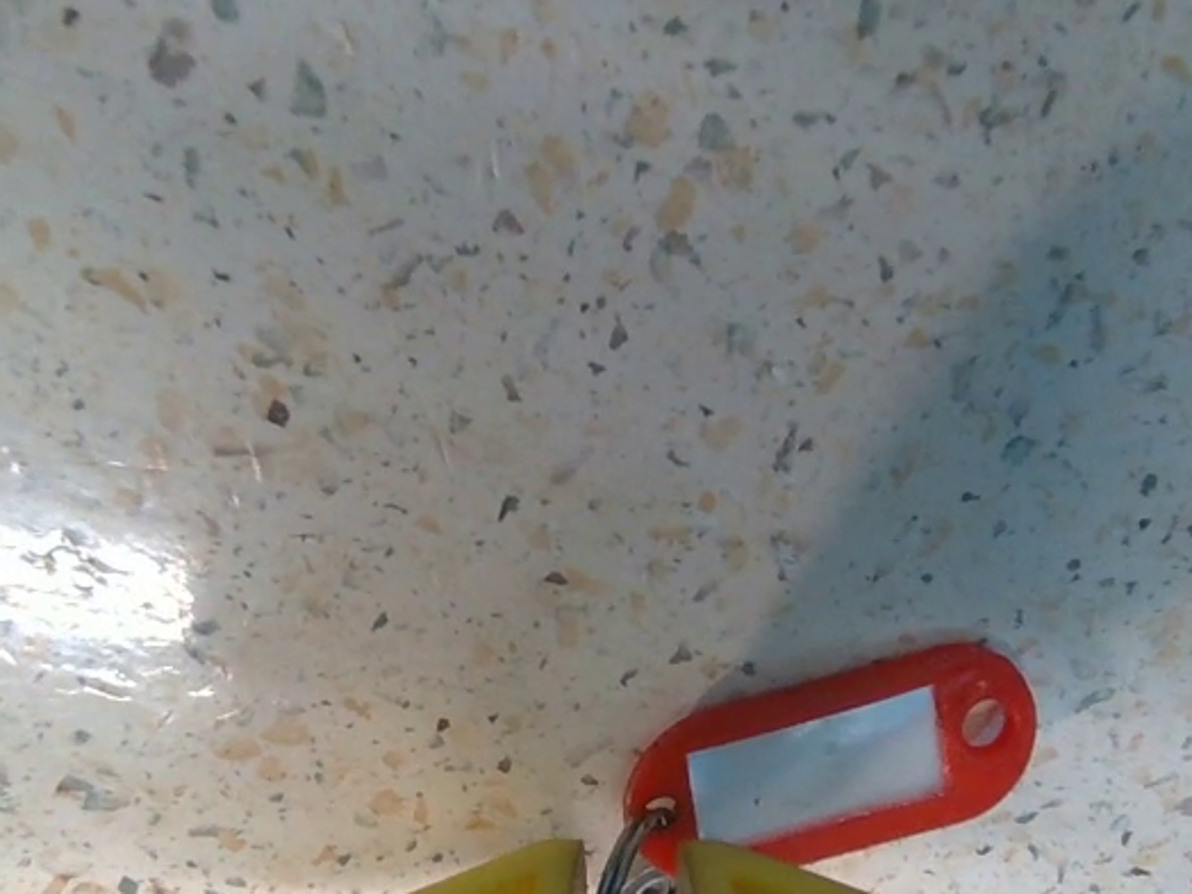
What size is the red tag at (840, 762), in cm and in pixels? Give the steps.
Real size ≈ 4.4 cm
Endpoints: (676, 807), (1032, 711)
Size in the image = √((1032 - 676)² + (807 - 711)²) = 369 px
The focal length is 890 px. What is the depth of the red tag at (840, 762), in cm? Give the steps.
Distance from the camera = focal length · real size / size in the image = 890 · 4.4 / 369 = 10.6 cm
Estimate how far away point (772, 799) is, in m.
0.104
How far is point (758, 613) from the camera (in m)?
0.095
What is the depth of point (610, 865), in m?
0.100
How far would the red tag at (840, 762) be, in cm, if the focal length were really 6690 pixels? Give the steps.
Distance from the camera = focal length · real size / size in the image = 6690 · 4.4 / 369 = 79.8 cm
